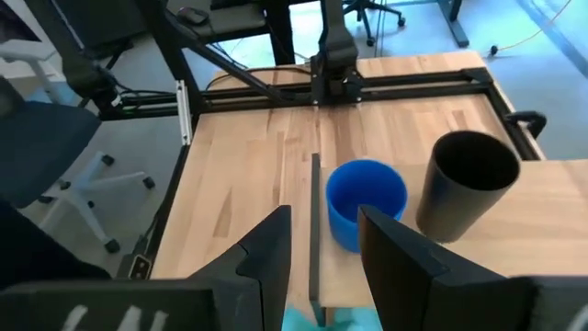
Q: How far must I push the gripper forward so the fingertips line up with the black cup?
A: Approx. 20.4 centimeters
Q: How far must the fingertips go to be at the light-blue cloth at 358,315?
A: Approx. 38.0 centimeters
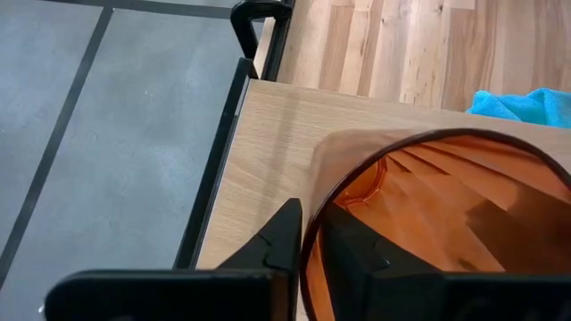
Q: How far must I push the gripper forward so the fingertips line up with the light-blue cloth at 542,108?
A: Approx. 26.4 centimeters
